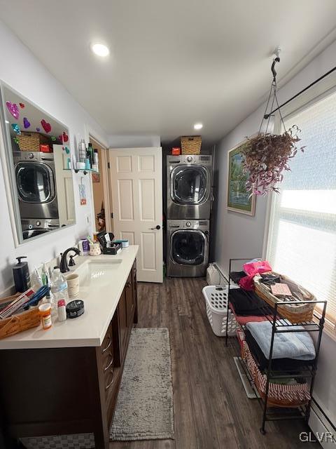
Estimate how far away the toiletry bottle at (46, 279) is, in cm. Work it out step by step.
Endpoints: (45, 263), (47, 298)
True span ≈ 20.4 cm
Span in the image = sqrt((47 - 45)^2 + (298 - 263)^2) = 35 px
Focal length ≈ 180 px
Depth = focal length * true span / span in the image = 180 * 20.4 / 35 = 104.9 cm
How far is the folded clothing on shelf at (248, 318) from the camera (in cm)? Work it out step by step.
Endpoints: (228, 307), (268, 320)
True span ≈ 34.2 cm
Span in the image = sqrt((268 - 228)^2 + (320 - 307)^2) = 42 px
Depth = focal length * true span / span in the image = 180 * 34.2 / 42 = 146.6 cm
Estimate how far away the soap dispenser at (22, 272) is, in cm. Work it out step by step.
Endpoints: (18, 256), (23, 292)
True span ≈ 19.9 cm
Span in the image = sqrt((23 - 18)^2 + (292 - 256)^2) = 36 px
Depth = focal length * true span / span in the image = 180 * 19.9 / 36 = 99.5 cm
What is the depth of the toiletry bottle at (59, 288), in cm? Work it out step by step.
Endpoints: (53, 269), (55, 304)
True span ≈ 20.2 cm
Span in the image = sqrt((55 - 53)^2 + (304 - 269)^2) = 35 px
Depth = focal length * true span / span in the image = 180 * 20.2 / 35 = 103.9 cm
